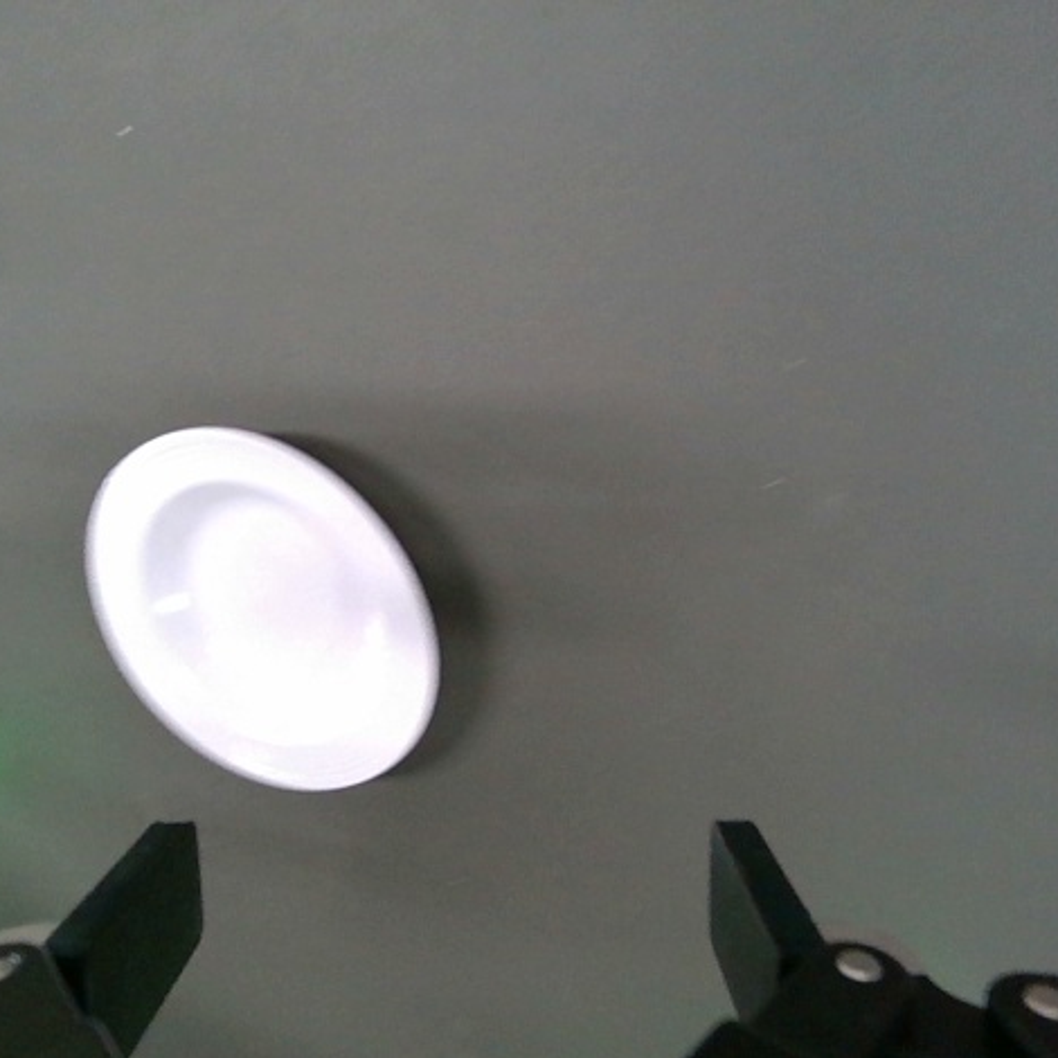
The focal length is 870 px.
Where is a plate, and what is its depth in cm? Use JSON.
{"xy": [259, 606], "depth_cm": 50.2}
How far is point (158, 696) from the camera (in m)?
0.53
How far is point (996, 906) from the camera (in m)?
0.41
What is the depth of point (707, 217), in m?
0.35
